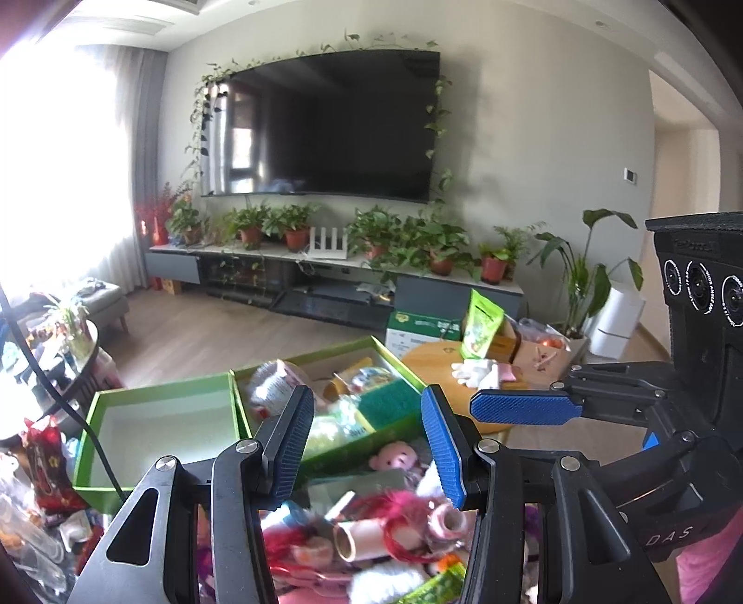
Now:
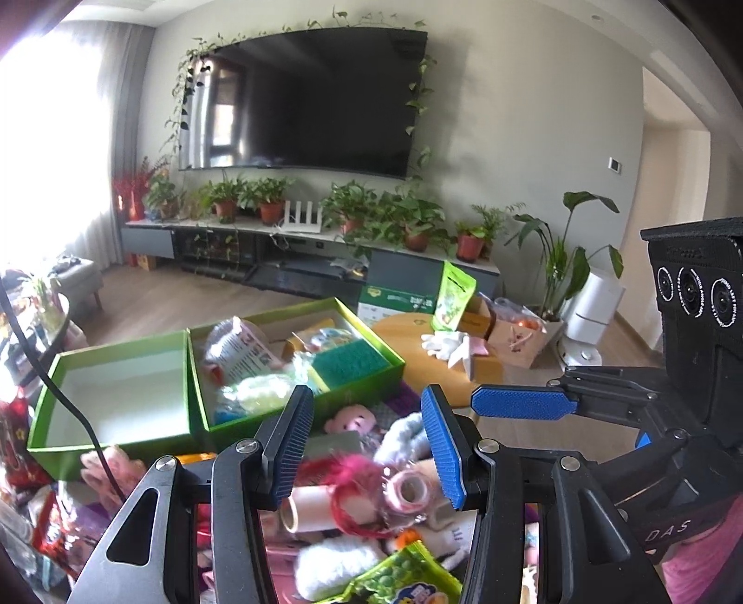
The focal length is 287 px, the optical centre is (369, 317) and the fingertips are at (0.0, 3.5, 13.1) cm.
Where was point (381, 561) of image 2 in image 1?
[427, 582]
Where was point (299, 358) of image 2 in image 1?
[345, 401]
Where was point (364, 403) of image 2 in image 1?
[404, 439]
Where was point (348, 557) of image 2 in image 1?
[397, 579]
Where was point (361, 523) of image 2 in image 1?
[408, 550]
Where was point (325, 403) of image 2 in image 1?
[370, 442]
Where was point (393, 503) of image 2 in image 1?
[437, 531]
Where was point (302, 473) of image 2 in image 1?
[353, 507]
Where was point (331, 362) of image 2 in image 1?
[375, 403]
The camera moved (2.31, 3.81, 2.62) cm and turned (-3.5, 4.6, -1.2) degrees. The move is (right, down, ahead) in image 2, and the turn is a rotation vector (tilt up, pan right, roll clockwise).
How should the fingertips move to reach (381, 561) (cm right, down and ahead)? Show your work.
In image 1: (427, 582)
Lens distortion: too large to triangulate
Depth by eye ≈ 16.7 cm
Right of the camera ≈ 1.0 cm
Down from the camera ≈ 19.5 cm
Offset = (right, down, depth) - fingertips = (1.0, 19.5, 16.7) - (0.0, 3.5, 13.1) = (1.0, 16.0, 3.6) cm
Would closing now pinch that exact spot? no
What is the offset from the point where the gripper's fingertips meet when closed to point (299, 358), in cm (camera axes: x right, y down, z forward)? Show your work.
In image 1: (345, 401)
Lens distortion: too large to triangulate
Depth by eye ≈ 35.0 cm
Right of the camera ≈ -8.8 cm
Down from the camera ≈ 5.1 cm
Offset = (right, down, depth) - fingertips = (-8.8, 5.1, 35.0) - (0.0, 3.5, 13.1) = (-8.8, 1.6, 21.9) cm
Would closing now pinch that exact spot? no
